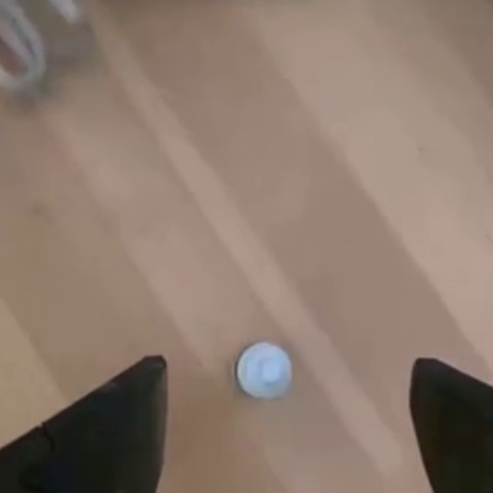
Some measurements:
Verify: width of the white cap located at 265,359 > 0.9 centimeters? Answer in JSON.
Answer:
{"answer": true}
